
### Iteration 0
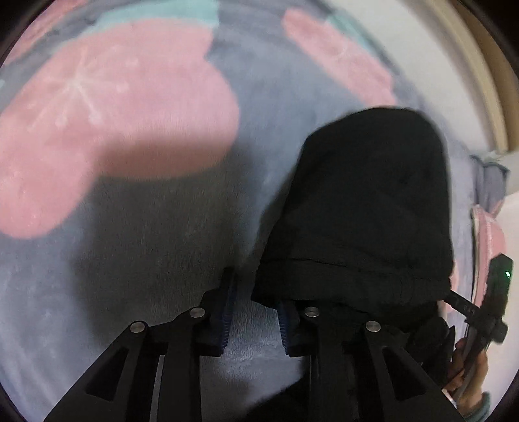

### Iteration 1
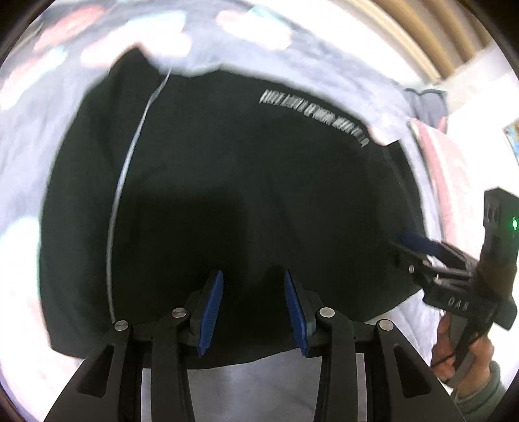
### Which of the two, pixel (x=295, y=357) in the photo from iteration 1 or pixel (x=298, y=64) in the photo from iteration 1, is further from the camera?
That would be pixel (x=298, y=64) in the photo from iteration 1.

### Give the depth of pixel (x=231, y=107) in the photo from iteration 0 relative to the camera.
The depth is 10.5 cm.

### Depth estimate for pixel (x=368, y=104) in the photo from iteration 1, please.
Its depth is about 43.2 cm.

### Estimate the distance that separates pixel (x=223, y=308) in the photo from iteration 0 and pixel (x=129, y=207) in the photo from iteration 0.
I get 6.0 cm.

